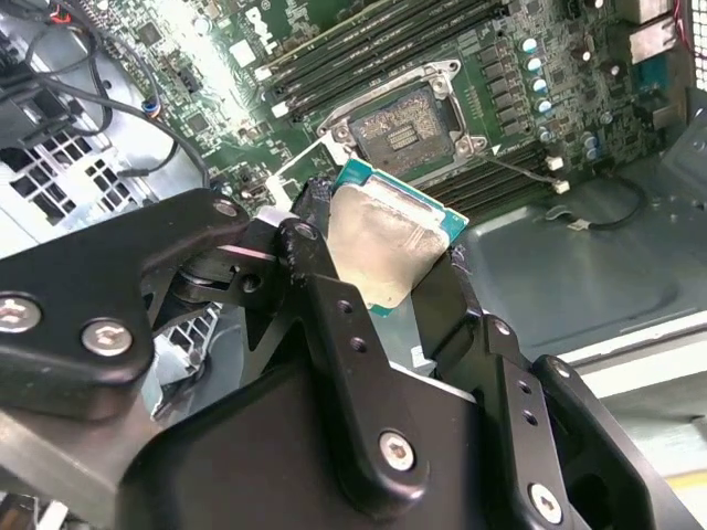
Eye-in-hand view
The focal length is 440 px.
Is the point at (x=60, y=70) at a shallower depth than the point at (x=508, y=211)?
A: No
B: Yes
B
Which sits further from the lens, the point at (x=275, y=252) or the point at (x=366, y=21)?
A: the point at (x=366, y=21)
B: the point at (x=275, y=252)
A
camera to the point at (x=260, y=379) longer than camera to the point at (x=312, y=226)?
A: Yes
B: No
B
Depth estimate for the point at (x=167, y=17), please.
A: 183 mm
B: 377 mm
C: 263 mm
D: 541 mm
C
